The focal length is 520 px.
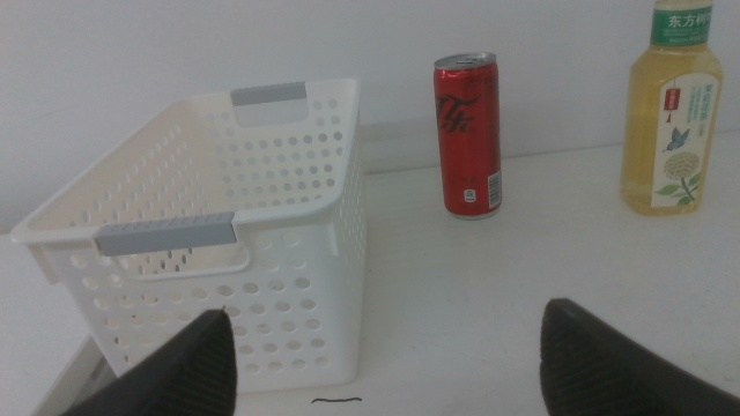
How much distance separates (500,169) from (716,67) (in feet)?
0.602

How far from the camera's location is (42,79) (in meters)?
0.580

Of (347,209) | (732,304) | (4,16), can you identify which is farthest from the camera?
(4,16)

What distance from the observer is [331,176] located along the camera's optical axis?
0.526 meters

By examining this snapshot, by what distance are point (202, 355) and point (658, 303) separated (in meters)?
0.363

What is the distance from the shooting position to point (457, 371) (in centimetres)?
34.4

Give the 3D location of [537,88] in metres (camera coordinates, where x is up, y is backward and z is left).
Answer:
(0.136, -0.594, -0.189)

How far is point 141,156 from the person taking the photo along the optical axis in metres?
0.403

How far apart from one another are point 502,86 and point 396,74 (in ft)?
0.398

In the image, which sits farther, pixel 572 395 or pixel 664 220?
pixel 664 220

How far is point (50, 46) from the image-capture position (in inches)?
22.19

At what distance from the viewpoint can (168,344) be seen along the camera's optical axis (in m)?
0.099

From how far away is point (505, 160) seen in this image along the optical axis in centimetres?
63.0

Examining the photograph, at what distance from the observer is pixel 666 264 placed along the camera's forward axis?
0.412m

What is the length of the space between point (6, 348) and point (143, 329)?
200 millimetres

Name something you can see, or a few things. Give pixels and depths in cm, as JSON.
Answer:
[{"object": "dustbin", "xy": [202, 272], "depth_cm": 27.1}, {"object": "can", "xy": [467, 135], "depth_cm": 45.4}]

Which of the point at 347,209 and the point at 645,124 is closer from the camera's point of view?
the point at 347,209

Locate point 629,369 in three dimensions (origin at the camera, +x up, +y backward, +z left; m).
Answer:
(-0.026, -0.085, -0.042)
